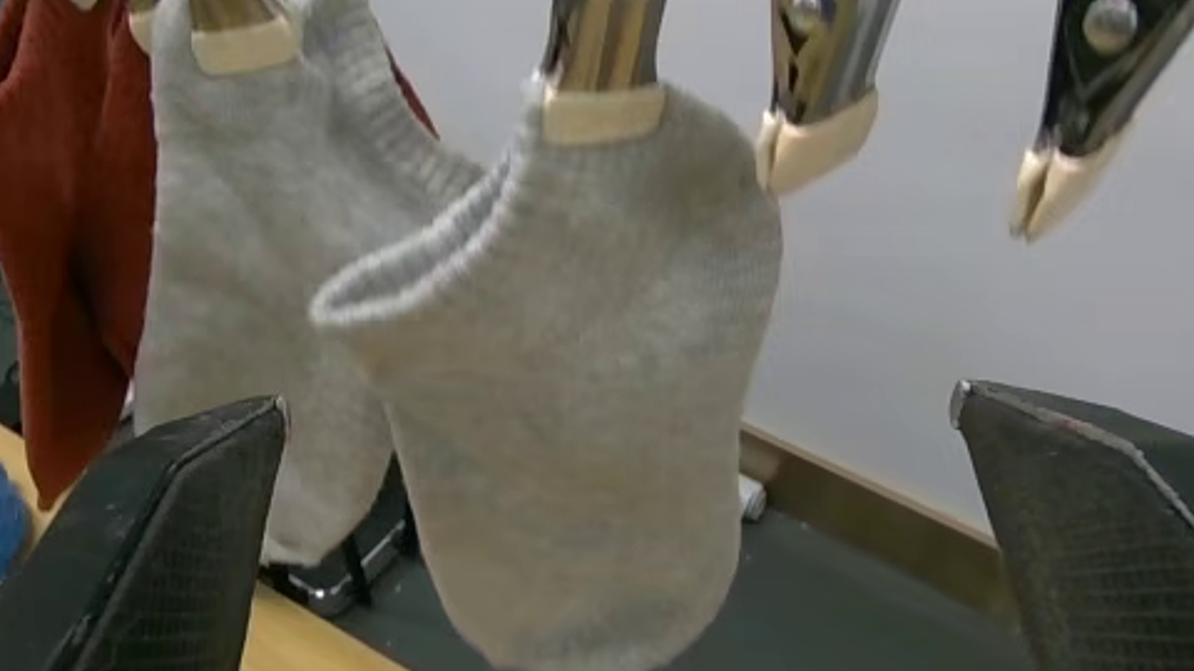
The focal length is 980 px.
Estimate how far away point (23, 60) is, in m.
0.240
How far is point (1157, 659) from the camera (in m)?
0.071
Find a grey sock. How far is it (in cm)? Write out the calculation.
Location: (558, 344)
Endpoints: (403, 465), (772, 297)
Size in the image = sqrt((772 - 403)**2 + (465 - 297)**2) = 405 px
True size ~ 8.3 cm
Distance from the camera = focal length * true size / size in the image = 980 * 8.3 / 405 = 20.1 cm
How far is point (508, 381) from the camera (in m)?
0.188
